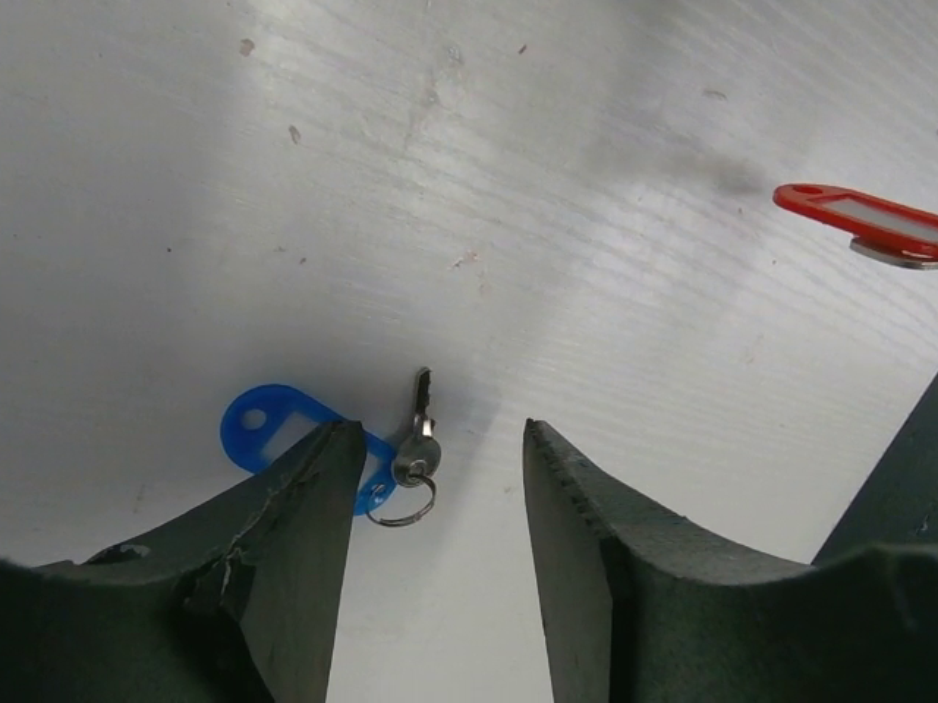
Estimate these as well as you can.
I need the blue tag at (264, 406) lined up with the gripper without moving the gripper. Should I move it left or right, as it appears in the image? right
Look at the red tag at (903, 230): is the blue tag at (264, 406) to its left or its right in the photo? left
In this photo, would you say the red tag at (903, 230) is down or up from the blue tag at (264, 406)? up
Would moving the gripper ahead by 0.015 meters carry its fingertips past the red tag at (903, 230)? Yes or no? no
